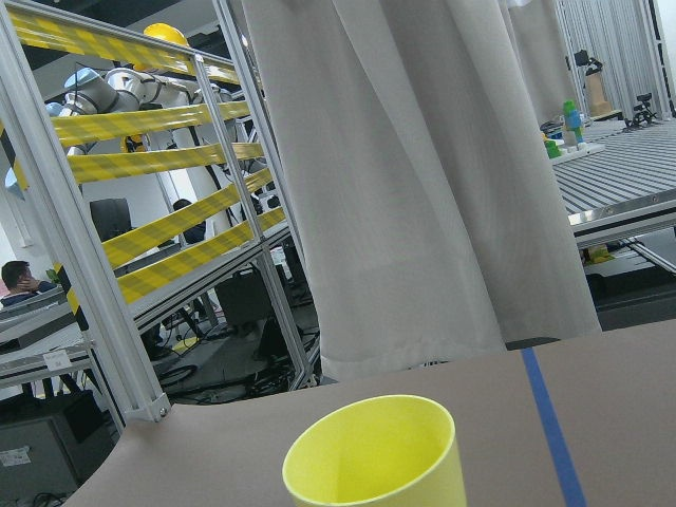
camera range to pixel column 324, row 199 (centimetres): 105.3
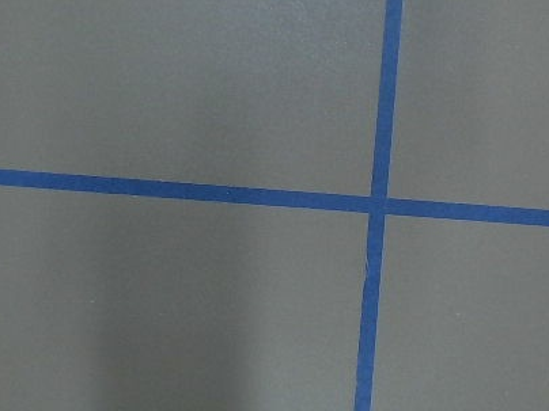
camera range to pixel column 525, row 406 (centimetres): 37.2
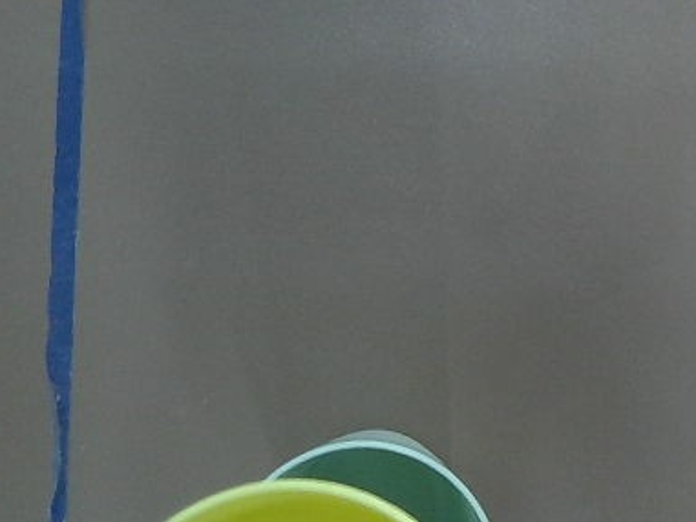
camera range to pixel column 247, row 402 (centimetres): 32.3
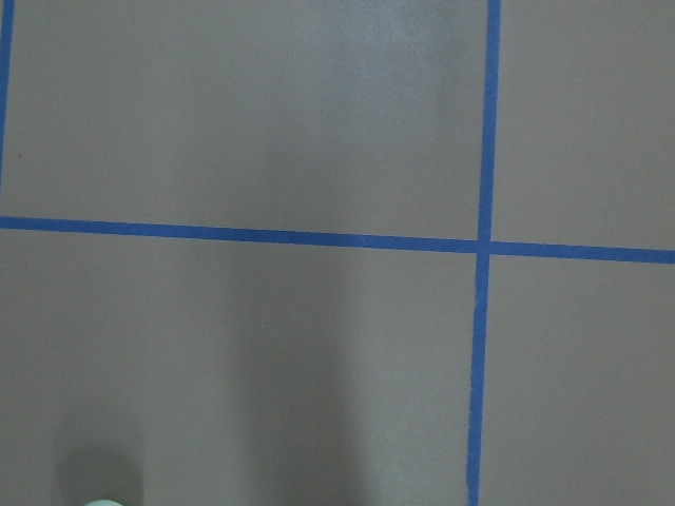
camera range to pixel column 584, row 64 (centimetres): 37.3
